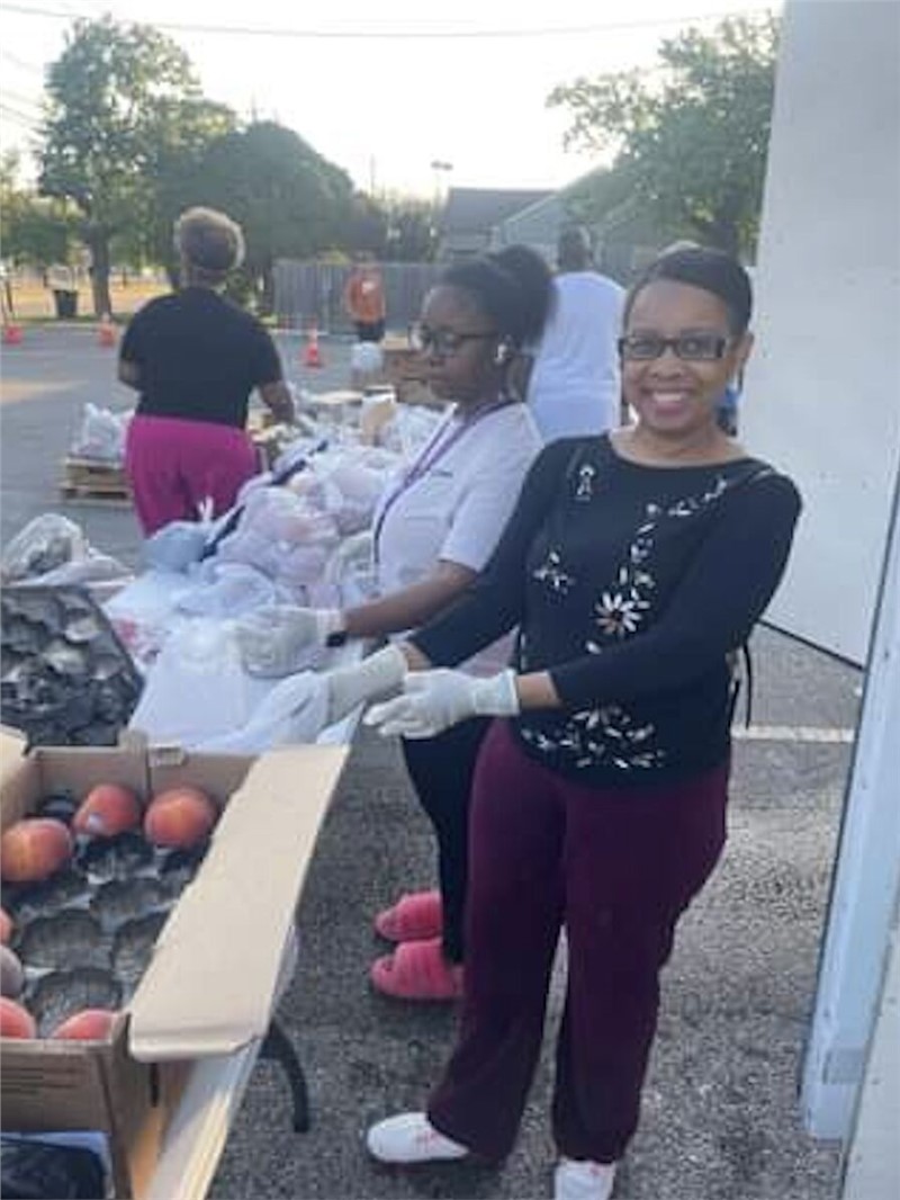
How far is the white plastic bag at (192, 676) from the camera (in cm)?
192.4
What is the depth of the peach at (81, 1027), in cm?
122.9
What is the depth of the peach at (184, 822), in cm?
166.6
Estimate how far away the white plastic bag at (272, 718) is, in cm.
174.1
